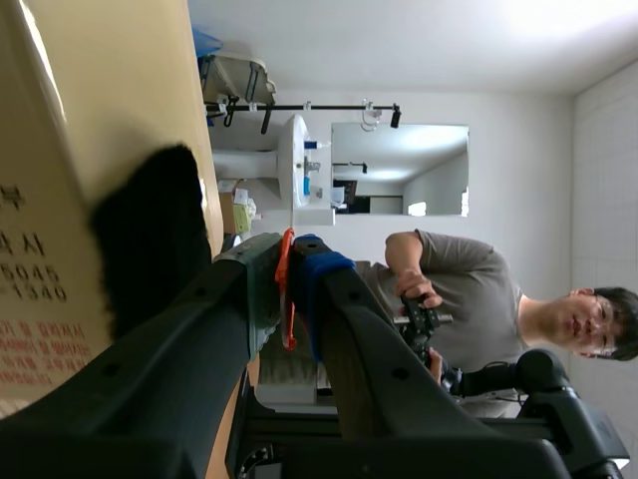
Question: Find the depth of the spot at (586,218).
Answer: In camera coordinates, the spot at (586,218) has a depth of 2.246 metres.

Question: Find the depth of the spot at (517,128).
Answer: In camera coordinates, the spot at (517,128) has a depth of 2.385 metres.

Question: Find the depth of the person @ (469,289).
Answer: In camera coordinates, the person @ (469,289) has a depth of 0.993 metres.

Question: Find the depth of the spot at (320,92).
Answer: In camera coordinates, the spot at (320,92) has a depth of 2.477 metres.

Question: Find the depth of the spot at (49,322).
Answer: In camera coordinates, the spot at (49,322) has a depth of 0.134 metres.

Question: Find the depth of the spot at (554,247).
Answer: In camera coordinates, the spot at (554,247) has a depth of 2.386 metres.

